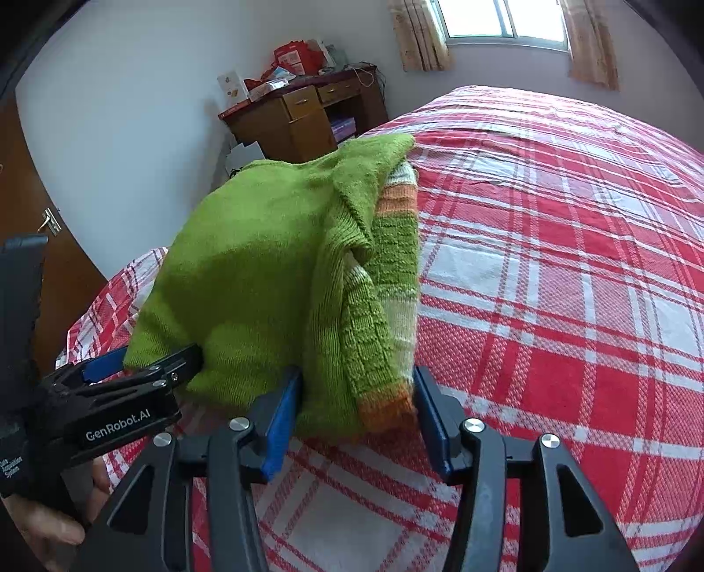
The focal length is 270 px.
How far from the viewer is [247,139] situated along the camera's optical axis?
1412 mm

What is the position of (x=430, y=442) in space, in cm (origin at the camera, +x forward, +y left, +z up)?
(7.9, -2.5, -4.6)

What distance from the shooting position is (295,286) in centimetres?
12.8

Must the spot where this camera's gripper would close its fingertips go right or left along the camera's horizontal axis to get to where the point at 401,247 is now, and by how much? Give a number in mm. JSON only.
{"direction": "right", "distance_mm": 21}

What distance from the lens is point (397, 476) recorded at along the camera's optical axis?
96mm

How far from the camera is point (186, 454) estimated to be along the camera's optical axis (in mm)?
62

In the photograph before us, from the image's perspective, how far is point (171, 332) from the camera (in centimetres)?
14.2

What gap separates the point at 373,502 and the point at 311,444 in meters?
0.041

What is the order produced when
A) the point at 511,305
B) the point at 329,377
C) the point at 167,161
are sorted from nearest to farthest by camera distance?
the point at 329,377 → the point at 511,305 → the point at 167,161

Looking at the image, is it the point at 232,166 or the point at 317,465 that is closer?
the point at 317,465

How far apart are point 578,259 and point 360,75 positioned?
2.105 metres

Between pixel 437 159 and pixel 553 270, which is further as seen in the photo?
pixel 437 159

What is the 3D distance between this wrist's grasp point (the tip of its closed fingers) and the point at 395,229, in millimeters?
76

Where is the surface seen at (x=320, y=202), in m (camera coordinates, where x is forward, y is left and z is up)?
(0.159, 0.021, 0.062)

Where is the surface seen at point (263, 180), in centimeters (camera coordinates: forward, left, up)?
(24.6, 9.3, 12.5)

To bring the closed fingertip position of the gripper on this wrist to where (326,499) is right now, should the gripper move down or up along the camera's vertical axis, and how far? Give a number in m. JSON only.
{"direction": "down", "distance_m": 0.052}

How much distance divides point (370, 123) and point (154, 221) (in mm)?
1653

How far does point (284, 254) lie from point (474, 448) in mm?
120

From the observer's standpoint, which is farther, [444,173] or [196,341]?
[444,173]

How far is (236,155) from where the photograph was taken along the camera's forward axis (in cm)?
142.6

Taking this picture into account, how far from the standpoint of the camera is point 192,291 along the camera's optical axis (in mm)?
148

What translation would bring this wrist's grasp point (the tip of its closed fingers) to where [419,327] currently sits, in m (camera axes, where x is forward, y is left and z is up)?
(0.007, -0.032, 0.024)

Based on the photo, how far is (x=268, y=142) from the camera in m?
1.369

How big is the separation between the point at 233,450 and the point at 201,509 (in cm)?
9.7

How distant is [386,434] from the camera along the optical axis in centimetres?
10.9

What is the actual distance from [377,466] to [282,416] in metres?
0.050

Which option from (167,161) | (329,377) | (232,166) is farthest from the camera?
(232,166)
